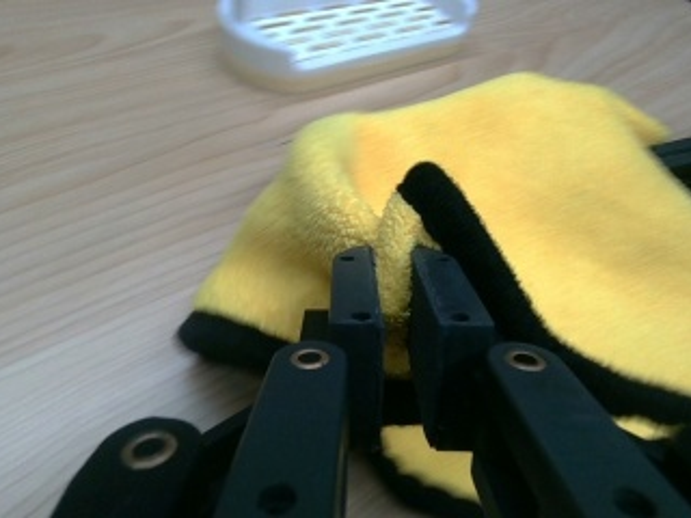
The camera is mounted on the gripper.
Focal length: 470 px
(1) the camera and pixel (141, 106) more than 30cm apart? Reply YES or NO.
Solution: NO
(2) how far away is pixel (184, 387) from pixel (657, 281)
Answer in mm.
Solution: The real-world distance between pixel (657, 281) and pixel (184, 387) is approximately 185mm.
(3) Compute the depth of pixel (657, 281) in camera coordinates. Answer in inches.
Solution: In this image, the depth of pixel (657, 281) is roughly 7.4in.
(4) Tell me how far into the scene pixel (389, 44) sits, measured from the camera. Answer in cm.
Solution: Measured from the camera, pixel (389, 44) is 26.7cm away.
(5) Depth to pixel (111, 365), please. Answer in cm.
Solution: Looking through the camera, pixel (111, 365) is about 14.7cm away.
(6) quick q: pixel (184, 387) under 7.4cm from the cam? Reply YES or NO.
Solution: NO
